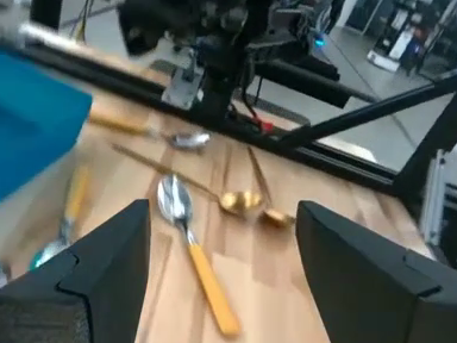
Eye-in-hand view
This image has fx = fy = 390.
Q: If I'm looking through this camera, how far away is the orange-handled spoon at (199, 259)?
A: Approximately 37.8 centimetres
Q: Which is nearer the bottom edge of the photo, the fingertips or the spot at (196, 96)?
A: The fingertips
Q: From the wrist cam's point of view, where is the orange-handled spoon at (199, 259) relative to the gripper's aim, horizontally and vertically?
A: Left by 0.2 centimetres, down by 17.5 centimetres
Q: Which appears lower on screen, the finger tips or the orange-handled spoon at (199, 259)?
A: The orange-handled spoon at (199, 259)
